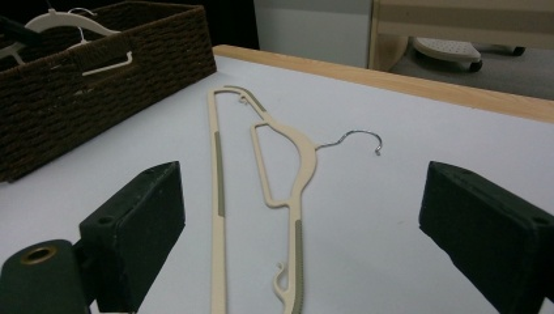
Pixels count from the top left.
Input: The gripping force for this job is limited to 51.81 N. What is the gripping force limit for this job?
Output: The gripping force limit is 51.81 N.
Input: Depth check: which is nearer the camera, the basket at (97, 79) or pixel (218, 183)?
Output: pixel (218, 183)
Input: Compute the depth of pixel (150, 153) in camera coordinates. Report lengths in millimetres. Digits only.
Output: 379
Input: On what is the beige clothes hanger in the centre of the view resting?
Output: On the white table
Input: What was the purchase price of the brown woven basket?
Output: The photo cannot show that.
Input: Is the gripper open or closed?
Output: The gripper is open.
